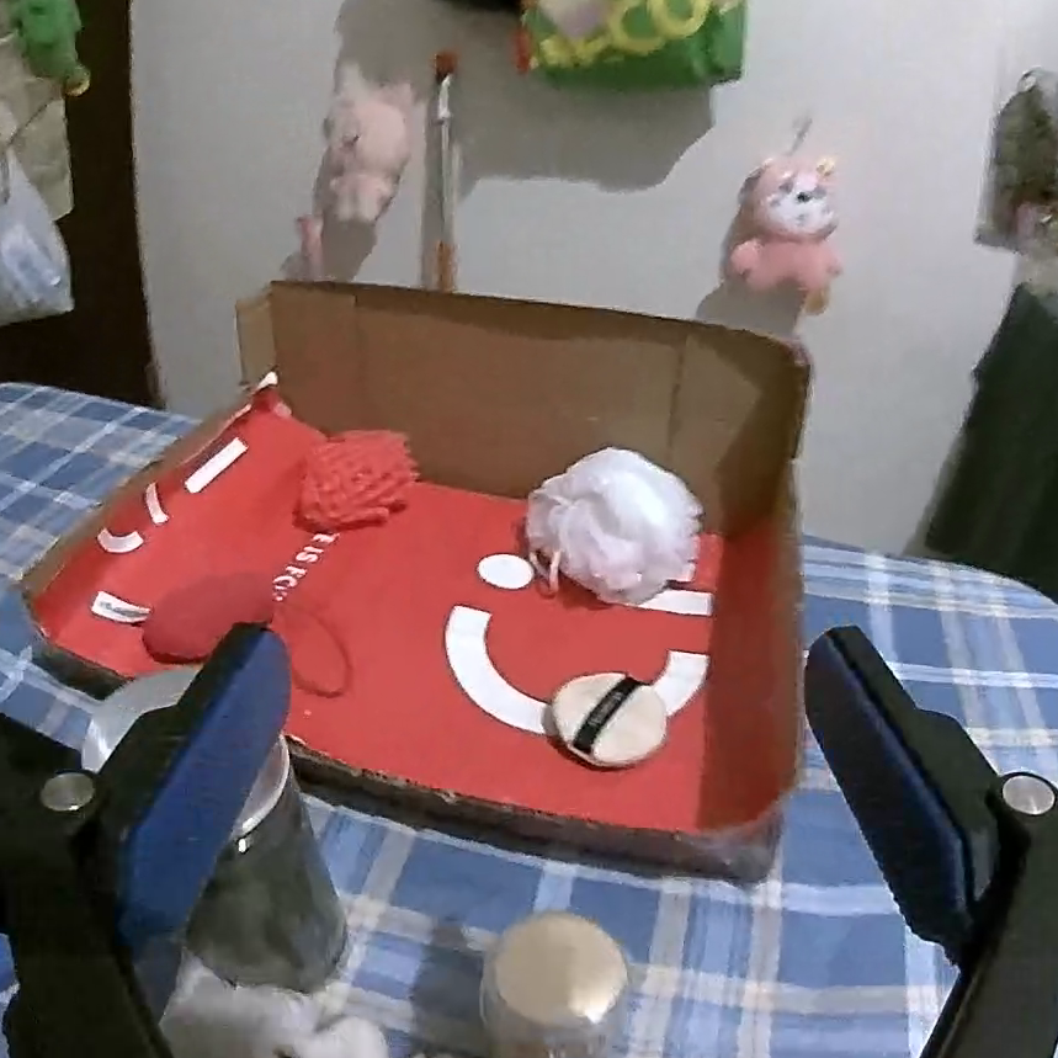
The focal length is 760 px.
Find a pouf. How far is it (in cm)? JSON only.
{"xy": [611, 524], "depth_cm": 40.7}
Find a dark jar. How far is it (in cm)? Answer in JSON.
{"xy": [272, 878], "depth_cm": 17.8}
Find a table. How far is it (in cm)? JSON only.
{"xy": [919, 632], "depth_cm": 40.0}
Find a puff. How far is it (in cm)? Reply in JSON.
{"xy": [611, 721], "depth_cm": 32.5}
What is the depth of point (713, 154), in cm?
121.1
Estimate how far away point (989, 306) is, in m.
1.170
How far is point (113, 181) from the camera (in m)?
1.467
